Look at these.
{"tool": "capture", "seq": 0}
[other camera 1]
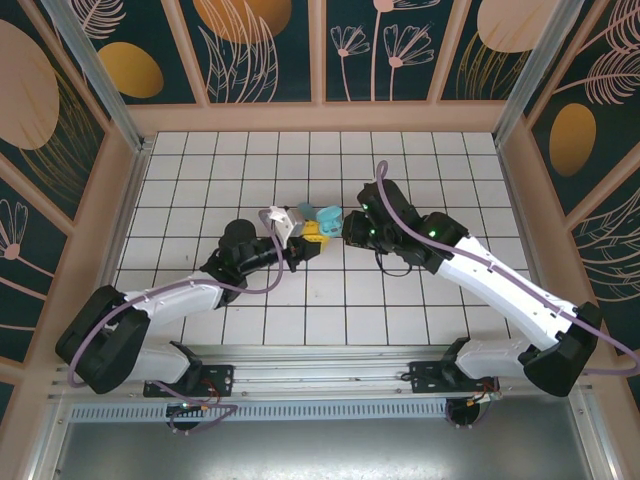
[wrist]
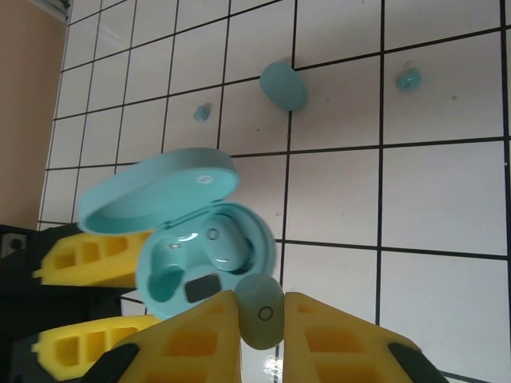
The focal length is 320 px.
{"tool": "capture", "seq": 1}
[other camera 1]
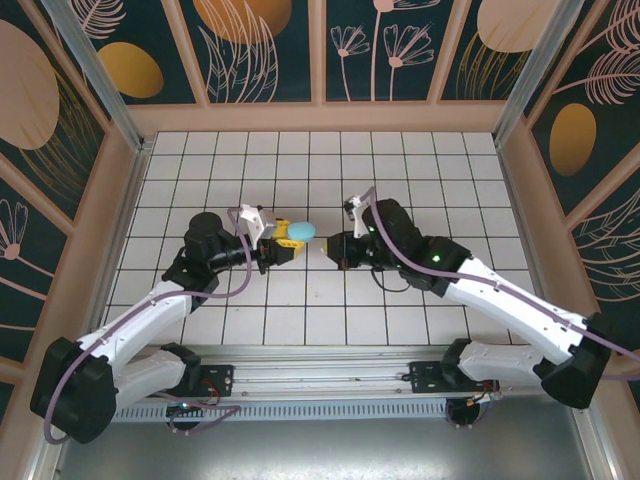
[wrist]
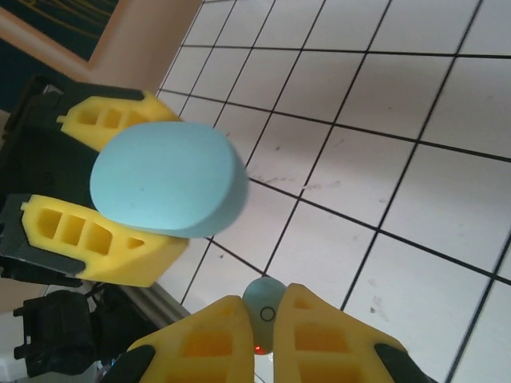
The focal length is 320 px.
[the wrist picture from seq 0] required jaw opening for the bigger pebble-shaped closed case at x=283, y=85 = 4.2 cm
